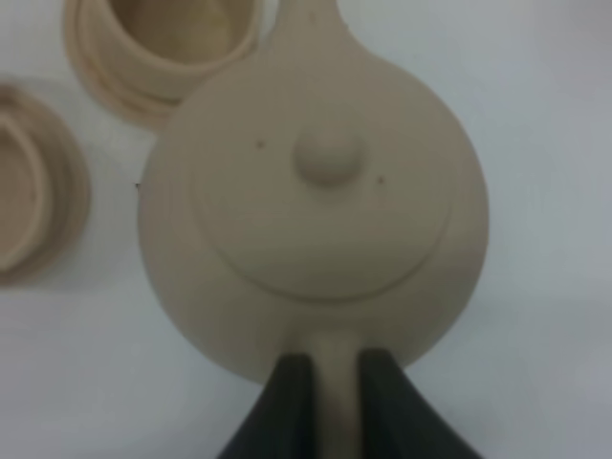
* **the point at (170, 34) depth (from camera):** 23.0 cm.
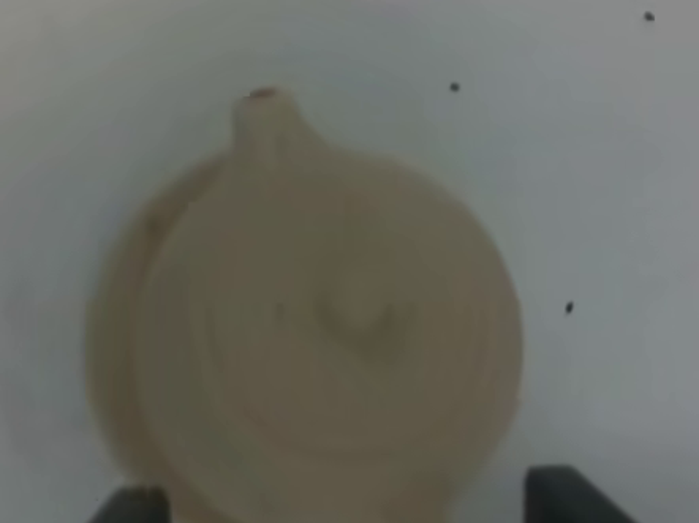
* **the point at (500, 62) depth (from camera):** 29.9 cm.
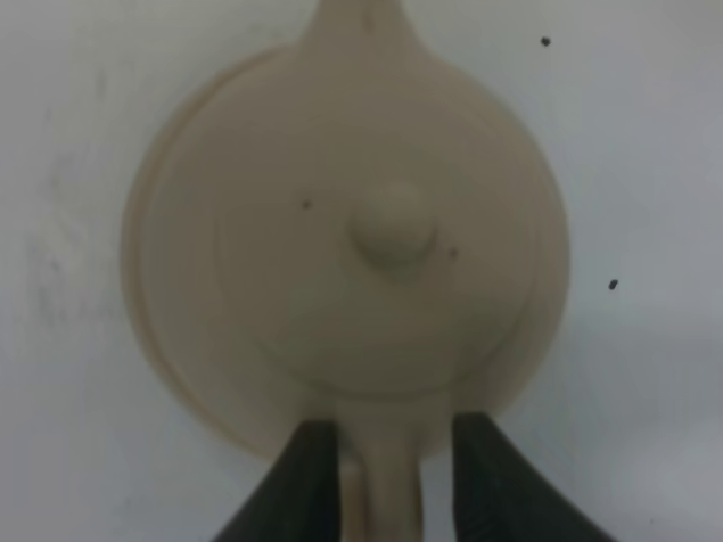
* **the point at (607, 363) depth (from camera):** 20.3 cm.
